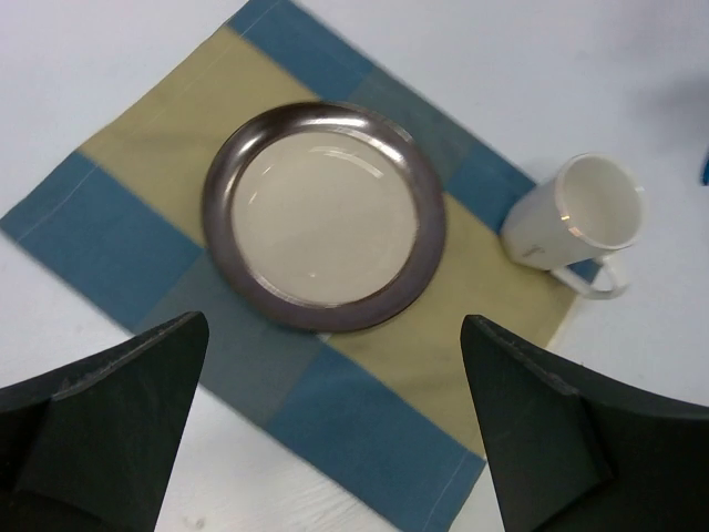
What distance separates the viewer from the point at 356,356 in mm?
388

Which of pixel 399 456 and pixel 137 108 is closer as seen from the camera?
pixel 399 456

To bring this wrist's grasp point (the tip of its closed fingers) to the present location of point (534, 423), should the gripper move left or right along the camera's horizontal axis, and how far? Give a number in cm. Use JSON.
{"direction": "right", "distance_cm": 4.5}

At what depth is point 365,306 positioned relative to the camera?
0.383 m

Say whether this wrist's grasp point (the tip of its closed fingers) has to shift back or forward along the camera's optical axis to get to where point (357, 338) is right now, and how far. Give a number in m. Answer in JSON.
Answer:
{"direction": "forward", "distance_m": 0.242}

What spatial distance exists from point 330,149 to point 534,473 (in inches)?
14.71

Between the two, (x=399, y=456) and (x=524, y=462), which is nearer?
(x=524, y=462)

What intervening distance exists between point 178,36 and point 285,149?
170mm

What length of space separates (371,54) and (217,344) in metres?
0.347

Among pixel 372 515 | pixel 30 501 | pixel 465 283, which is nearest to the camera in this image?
pixel 30 501

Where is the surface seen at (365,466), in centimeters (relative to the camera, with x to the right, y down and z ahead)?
(1.3, 16.5, 36.8)

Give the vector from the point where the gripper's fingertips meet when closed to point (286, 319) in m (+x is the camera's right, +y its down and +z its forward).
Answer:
(-0.048, 0.022, 0.213)

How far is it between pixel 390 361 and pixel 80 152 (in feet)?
1.116

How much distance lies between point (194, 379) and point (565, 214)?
305 mm

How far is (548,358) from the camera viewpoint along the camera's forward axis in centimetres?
10.0

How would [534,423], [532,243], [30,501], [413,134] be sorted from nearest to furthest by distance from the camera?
[30,501] → [534,423] → [532,243] → [413,134]

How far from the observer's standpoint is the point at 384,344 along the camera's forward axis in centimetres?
39.5

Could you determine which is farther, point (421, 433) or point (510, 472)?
point (421, 433)

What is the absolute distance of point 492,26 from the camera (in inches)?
20.29

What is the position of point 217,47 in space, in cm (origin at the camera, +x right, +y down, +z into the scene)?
(-13.6, -23.2, 44.1)

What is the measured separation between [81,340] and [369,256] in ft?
0.841

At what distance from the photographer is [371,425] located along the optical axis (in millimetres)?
377

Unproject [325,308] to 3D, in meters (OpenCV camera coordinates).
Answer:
(-0.022, 0.031, 0.378)

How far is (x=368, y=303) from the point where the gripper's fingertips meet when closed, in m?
0.237

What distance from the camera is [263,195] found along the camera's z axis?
401 mm

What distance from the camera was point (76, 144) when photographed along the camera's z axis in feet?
1.293

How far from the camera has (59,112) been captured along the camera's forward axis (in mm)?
399
